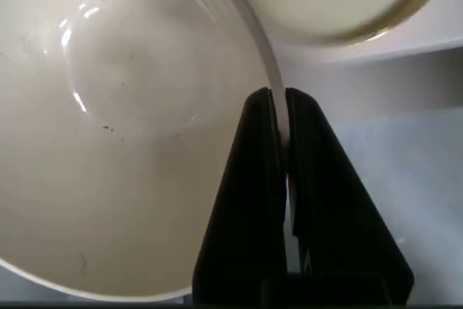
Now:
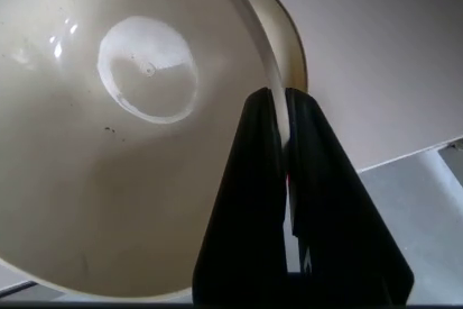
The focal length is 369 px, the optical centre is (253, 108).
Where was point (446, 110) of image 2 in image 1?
out of view
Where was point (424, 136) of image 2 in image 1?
out of view
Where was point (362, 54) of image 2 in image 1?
out of view
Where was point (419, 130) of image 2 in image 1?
out of view
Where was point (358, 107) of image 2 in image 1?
out of view
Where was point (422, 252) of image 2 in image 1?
[454, 201]
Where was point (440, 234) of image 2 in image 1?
out of view
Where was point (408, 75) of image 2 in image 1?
out of view
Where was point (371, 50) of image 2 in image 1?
out of view
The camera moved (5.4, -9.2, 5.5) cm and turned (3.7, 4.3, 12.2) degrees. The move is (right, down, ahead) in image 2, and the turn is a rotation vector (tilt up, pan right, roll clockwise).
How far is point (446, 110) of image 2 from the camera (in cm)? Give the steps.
In image 1: out of view, so can't triangulate
Estimated depth ≈ 19.7 cm
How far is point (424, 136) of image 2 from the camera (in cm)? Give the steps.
In image 1: out of view, so can't triangulate
Estimated depth ≈ 19.8 cm
